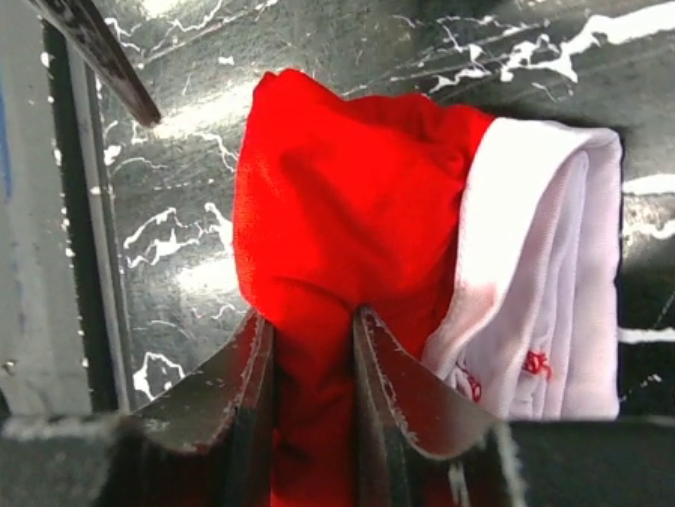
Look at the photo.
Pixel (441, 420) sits 7.6 cm from the camera.
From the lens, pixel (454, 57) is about 15.6 cm away.
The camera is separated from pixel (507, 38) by 14.7 cm.
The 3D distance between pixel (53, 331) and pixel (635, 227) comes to 29.0 cm.
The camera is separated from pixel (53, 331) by 31.5 cm.
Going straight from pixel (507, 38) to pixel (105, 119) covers 19.1 cm.
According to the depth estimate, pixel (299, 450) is 12.3 cm from the camera.
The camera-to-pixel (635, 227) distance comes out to 13.3 cm.
